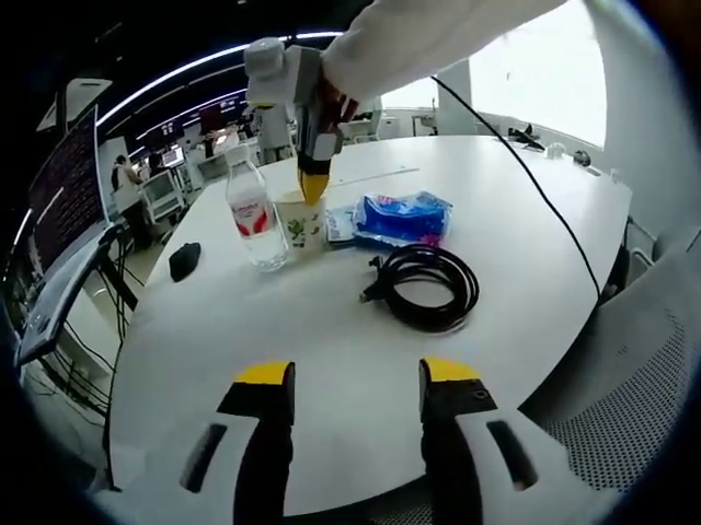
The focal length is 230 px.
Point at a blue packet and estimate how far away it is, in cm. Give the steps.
Location: (390, 221)
Endpoints: (354, 222), (449, 217)
Apparent span = sqrt((449 - 354)**2 + (222 - 217)**2) = 95 px
True span ~ 13.7 cm
Distance from the camera = focal length * true span / apparent span = 230 * 13.7 / 95 = 33.2 cm
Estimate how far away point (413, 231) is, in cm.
31.7
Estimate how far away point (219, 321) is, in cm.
24.4
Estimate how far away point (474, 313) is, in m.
0.216
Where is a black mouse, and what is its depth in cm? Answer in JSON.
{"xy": [183, 261], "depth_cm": 32.7}
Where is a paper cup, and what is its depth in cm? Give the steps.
Location: (302, 221)
Endpoints: (283, 228), (324, 216)
Apparent span = sqrt((324 - 283)**2 + (228 - 216)**2) = 43 px
True span ~ 5.8 cm
Distance from the camera = focal length * true span / apparent span = 230 * 5.8 / 43 = 31.0 cm
